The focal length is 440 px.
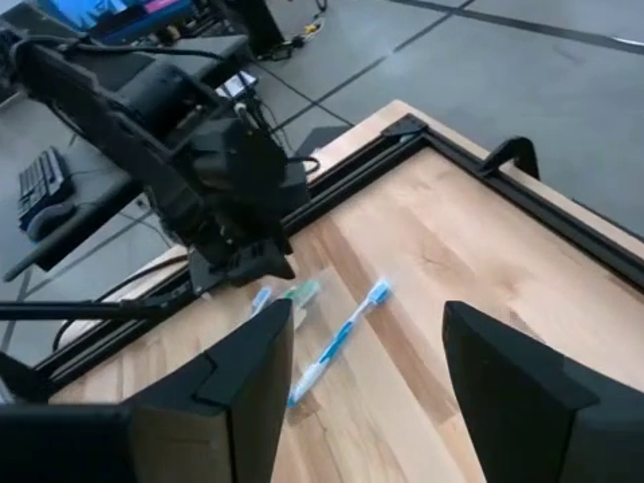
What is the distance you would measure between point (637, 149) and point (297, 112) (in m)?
2.098

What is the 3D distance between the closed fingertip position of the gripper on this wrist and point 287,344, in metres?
0.024

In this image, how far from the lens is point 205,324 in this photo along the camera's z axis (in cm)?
63.7

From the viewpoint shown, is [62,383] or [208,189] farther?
[62,383]

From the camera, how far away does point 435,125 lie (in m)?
0.686

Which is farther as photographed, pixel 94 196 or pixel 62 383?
pixel 94 196

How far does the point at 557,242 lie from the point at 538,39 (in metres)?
2.396

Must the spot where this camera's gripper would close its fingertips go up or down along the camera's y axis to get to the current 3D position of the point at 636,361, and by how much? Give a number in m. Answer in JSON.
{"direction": "down", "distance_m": 0.082}

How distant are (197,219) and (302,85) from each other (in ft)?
9.873

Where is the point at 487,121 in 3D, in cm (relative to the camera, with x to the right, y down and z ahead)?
(80.1, -58.0, 208.9)

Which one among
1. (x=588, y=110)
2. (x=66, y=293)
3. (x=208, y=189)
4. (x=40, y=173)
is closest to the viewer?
(x=208, y=189)

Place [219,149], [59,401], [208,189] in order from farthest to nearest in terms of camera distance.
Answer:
[59,401] > [208,189] > [219,149]

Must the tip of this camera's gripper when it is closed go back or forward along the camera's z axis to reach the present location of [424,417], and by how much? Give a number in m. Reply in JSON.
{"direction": "forward", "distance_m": 0.298}

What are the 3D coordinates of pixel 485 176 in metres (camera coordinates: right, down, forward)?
(0.212, -0.084, 0.561)

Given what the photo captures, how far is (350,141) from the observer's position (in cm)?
78.9

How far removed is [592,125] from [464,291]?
1.687 m

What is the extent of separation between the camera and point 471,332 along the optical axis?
0.085 metres

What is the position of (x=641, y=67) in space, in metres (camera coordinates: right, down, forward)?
(1.395, -0.757, 1.864)

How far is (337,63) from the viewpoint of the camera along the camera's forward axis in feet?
11.037

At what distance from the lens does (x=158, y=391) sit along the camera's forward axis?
0.063m

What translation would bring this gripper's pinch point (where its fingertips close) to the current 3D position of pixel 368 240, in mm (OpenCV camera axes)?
(52, -20, 492)

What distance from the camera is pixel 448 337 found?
100mm

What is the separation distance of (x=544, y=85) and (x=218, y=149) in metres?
2.175

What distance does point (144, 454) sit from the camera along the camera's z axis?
39mm

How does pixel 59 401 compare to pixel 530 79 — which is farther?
pixel 530 79

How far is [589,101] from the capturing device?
186.8cm

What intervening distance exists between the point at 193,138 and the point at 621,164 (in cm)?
170.2
